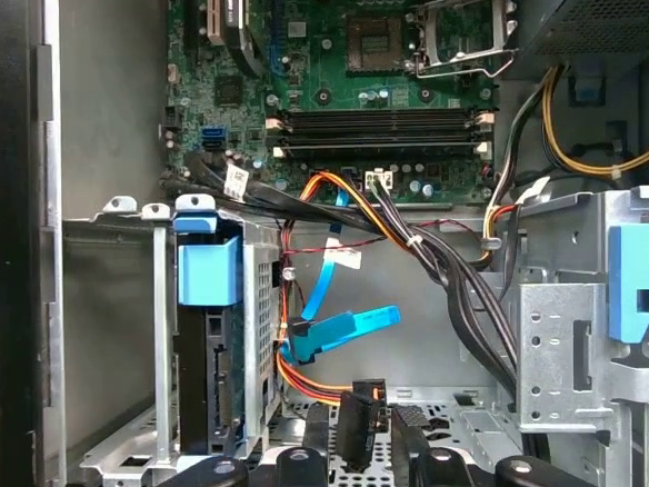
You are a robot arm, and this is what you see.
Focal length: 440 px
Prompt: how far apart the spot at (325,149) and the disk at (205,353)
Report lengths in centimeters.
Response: Around 16 centimeters.

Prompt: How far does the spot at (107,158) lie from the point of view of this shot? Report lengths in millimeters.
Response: It's roughly 266 millimeters from the lens.

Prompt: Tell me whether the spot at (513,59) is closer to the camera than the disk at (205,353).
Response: Nope.

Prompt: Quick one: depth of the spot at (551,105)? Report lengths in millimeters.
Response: About 294 millimeters.

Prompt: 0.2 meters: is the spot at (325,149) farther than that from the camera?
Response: Yep.

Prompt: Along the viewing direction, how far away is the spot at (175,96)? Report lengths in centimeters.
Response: Around 34 centimeters.

